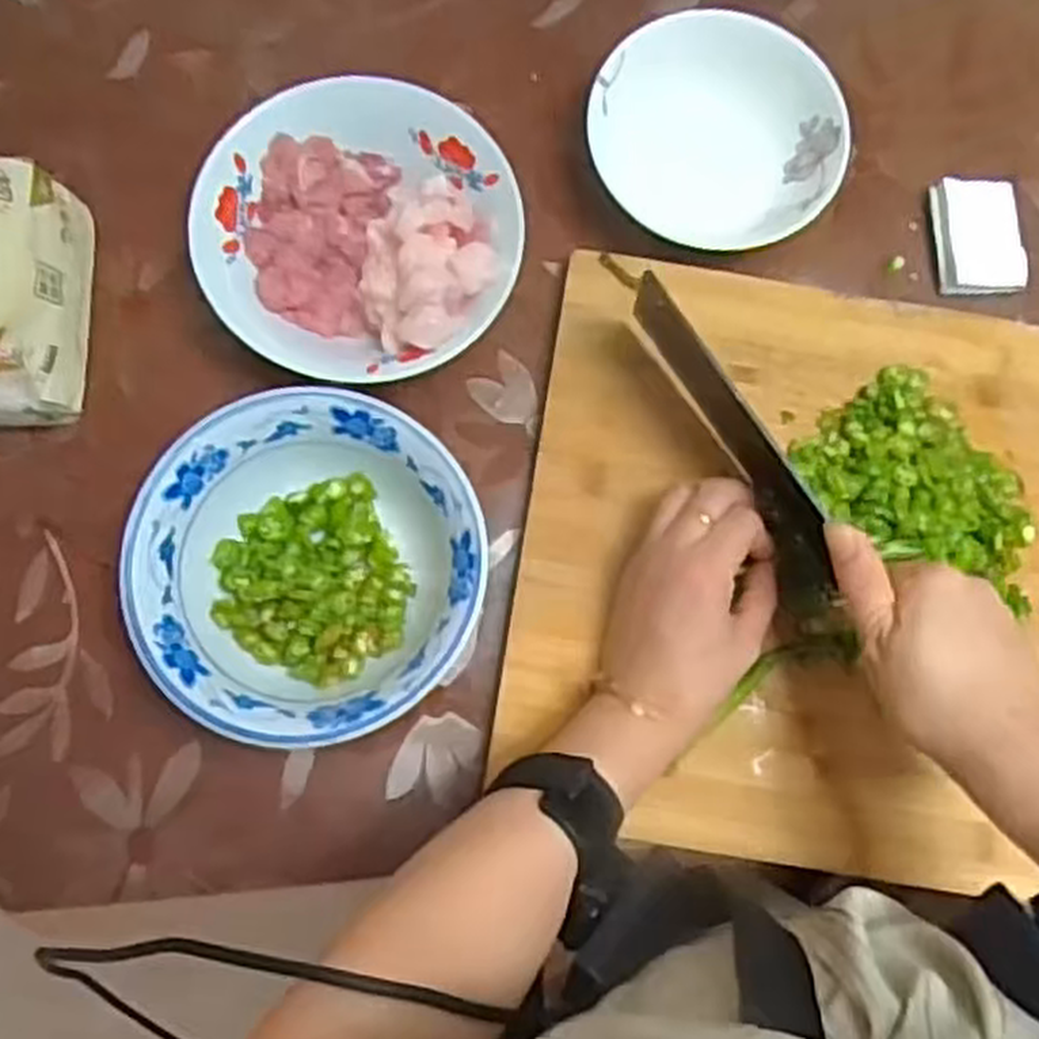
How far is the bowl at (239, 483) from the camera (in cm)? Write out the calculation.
Opposite edges: (117, 567), (488, 567)
Physical size: about 19.6 cm
Apparent size = 488 - 117 = 371 px
Focal length: about 1020 px
Distance from the camera = focal length * physical size / apparent size = 1020 * 19.6 / 371 = 53.9 cm
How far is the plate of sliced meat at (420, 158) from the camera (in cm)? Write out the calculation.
Opposite edges: (187, 229), (525, 229)
Physical size: about 19.1 cm
Apparent size = 525 - 187 = 338 px
Distance from the camera = focal length * physical size / apparent size = 1020 * 19.1 / 338 = 57.6 cm
